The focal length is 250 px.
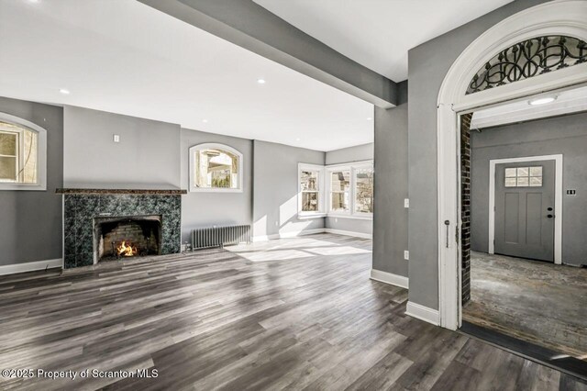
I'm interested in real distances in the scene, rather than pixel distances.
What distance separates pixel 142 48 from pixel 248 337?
10.2 feet

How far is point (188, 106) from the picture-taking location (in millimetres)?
4395

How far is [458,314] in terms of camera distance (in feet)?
7.79

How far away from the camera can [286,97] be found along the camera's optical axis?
3898 mm

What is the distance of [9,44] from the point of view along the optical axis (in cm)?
258

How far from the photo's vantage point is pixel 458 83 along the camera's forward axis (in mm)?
2312

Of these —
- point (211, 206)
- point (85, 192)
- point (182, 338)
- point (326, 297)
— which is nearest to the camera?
point (182, 338)

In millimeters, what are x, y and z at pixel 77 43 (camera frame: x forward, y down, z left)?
(2572, -1563, 2224)

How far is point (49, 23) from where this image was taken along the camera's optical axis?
228 cm

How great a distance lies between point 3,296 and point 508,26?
608 centimetres

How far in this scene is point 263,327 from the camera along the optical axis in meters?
2.41

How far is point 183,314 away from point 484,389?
264 centimetres

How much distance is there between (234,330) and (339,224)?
6171 millimetres

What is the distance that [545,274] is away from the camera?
3969 mm

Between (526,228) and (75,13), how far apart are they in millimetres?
7470

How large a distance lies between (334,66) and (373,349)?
270 cm

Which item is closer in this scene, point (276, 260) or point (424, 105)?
point (424, 105)

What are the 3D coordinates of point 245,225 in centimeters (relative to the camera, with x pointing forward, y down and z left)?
(658, 79, 127)

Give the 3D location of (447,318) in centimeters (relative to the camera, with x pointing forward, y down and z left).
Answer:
(239, 117, -147)

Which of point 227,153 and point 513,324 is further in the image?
point 227,153

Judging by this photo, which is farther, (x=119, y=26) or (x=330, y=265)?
(x=330, y=265)

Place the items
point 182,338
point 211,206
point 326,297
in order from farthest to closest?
point 211,206 > point 326,297 > point 182,338

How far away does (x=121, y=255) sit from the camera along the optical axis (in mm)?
5086
